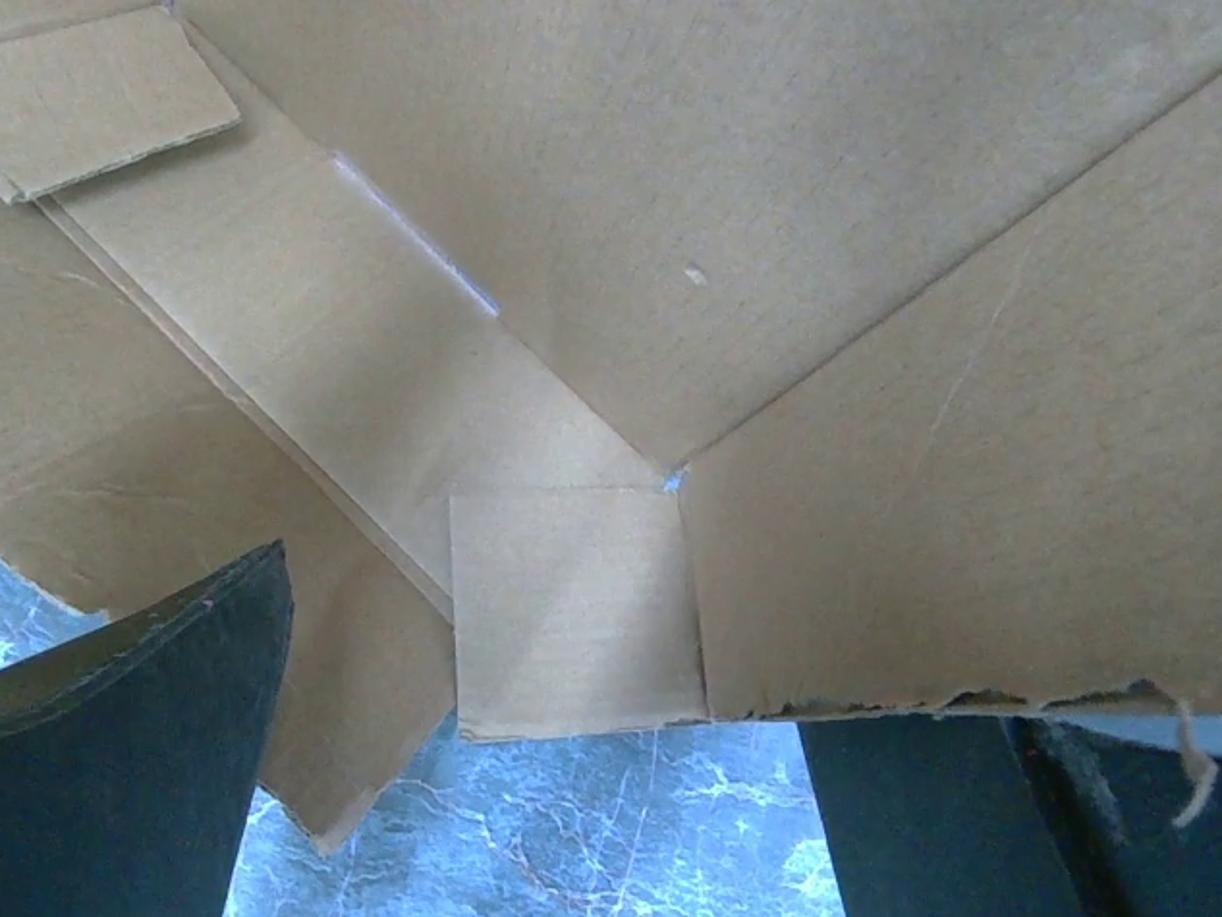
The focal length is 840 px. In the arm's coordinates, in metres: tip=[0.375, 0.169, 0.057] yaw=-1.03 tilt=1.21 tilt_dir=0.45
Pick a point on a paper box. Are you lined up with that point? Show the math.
Paper box: pixel (749, 348)
Where the gripper would land if lowered vertically: (500, 585)
Error right in the image: about 0.037 m
Error up in the image: about 0.037 m
Image right, in the arm's axes = (cos(yaw), sin(yaw)) = (cos(-1.03), sin(-1.03)) = (0.515, -0.857)
Image up, in the arm's axes = (-sin(yaw), cos(yaw)) = (0.857, 0.515)
Move = error right * image right + error up * image up = 0.037 * (0.515, -0.857) + 0.037 * (0.857, 0.515) = (0.051, -0.013) m
Target = tip + move = (0.375, 0.169) + (0.051, -0.013) = (0.426, 0.156) m
Distance to move = sqrt(0.051^2 + (-0.013)^2) = 0.053 m
Lined up (within 0.02 m)? 0.053 >= 0.02, so no
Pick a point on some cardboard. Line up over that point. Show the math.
Cardboard: pixel (580, 647)
Where the gripper would land if lowered vertically: (500, 585)
Error right in the image: about 0.016 m
Error up in the image: about -0.013 m
Image right, in the arm's axes = (cos(yaw), sin(yaw)) = (cos(-1.03), sin(-1.03)) = (0.515, -0.857)
Image up, in the arm's axes = (-sin(yaw), cos(yaw)) = (0.857, 0.515)
Move = error right * image right + error up * image up = 0.016 * (0.515, -0.857) + (-0.013) * (0.857, 0.515) = (-0.003, -0.020) m
Target = tip + move = (0.375, 0.169) + (-0.003, -0.020) = (0.372, 0.149) m
Distance to move = sqrt((-0.003)^2 + (-0.020)^2) = 0.02022 m
Already lined up (within 0.02 m)? 0.02022 >= 0.02, so no
